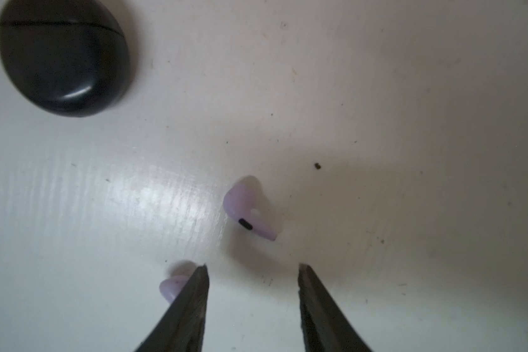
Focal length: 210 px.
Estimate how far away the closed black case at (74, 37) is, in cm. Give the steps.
Real size ≈ 4.7 cm
Endpoints: (17, 89), (107, 9)
Size in pixels = √((107 − 17)² + (89 − 9)²) = 120 px
Depth = focal length × real size / size in pixels = 210 × 4.7 / 120 = 8.2 cm
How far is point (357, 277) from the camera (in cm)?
11.5
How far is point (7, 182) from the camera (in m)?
0.11
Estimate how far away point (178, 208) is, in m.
0.11
